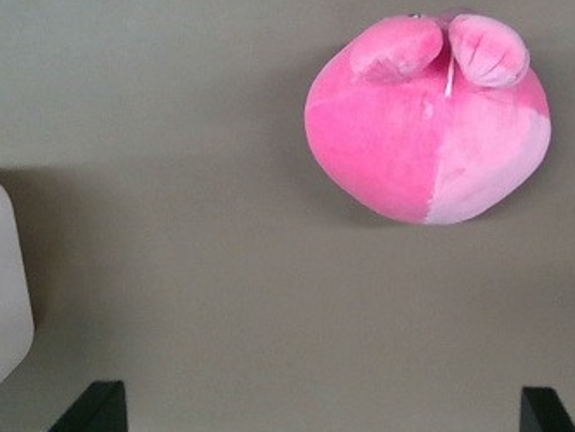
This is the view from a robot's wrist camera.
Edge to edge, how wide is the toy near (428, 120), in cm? 18 cm or so.
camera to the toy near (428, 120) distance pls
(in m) The depth is 0.45 m.
